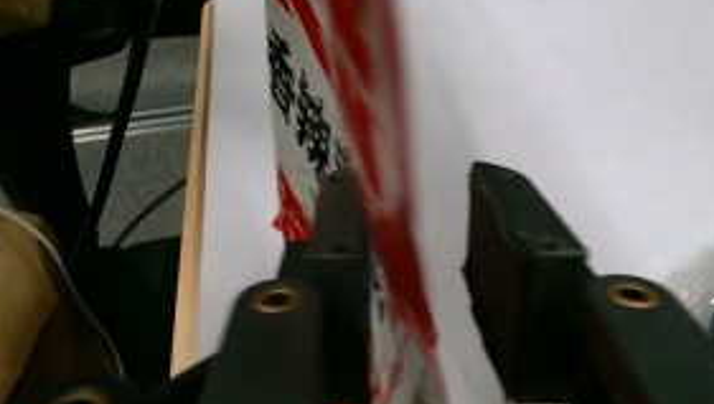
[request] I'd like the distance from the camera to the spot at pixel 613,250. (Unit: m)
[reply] approximately 0.262m
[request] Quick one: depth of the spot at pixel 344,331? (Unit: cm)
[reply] approximately 7.8cm
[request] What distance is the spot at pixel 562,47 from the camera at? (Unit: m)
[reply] approximately 0.368m
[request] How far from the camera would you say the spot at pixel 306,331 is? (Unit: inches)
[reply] approximately 2.6in
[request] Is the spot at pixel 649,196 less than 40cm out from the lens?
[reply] yep
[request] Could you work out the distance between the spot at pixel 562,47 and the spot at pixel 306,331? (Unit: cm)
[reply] approximately 35.8cm
